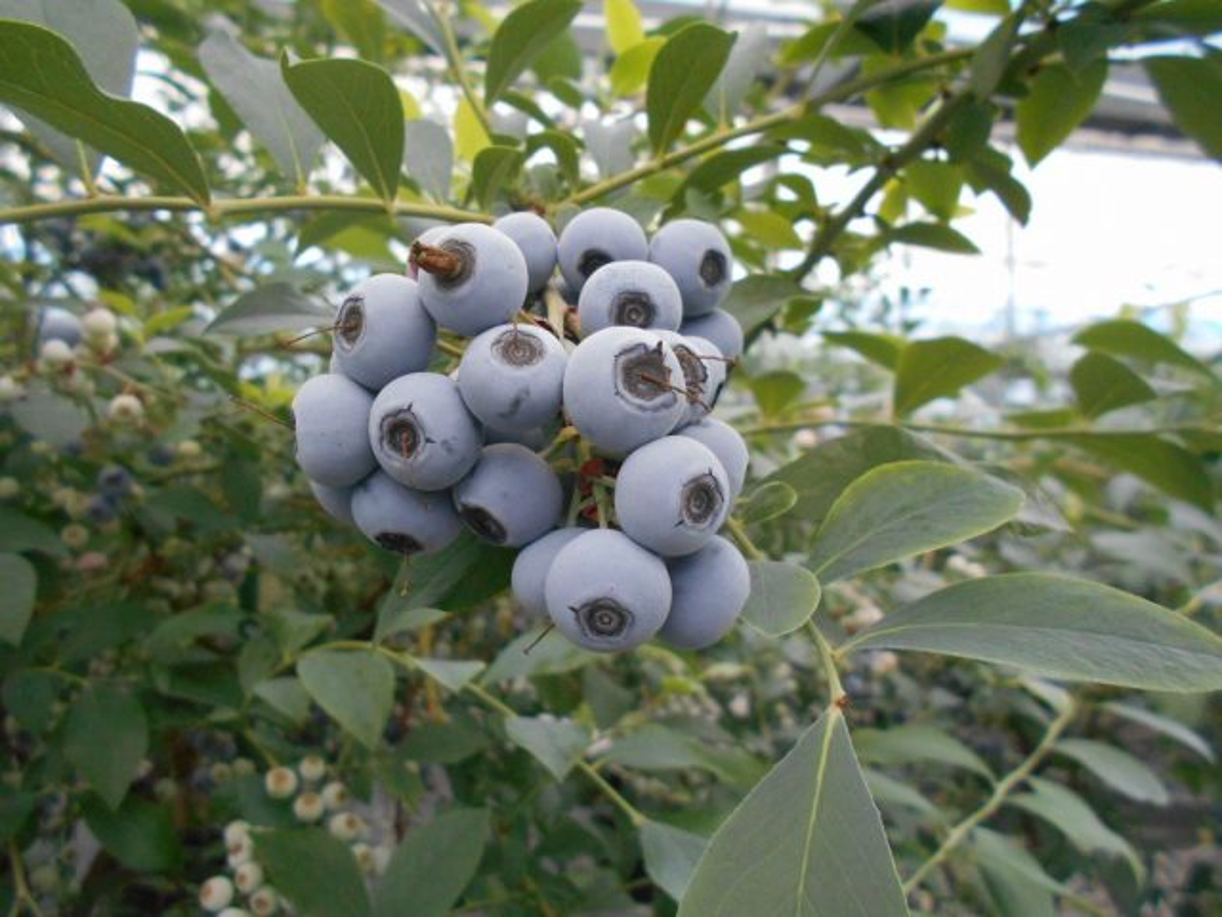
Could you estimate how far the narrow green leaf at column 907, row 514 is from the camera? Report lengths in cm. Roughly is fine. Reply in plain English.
The narrow green leaf at column 907, row 514 appears at a camera distance of 17 centimetres.
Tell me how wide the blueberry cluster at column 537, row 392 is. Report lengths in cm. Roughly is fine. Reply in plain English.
The width across the blueberry cluster at column 537, row 392 works out to 5 centimetres.
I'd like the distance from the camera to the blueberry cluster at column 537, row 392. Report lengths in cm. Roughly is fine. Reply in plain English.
The blueberry cluster at column 537, row 392 appears at a camera distance of 15 centimetres.
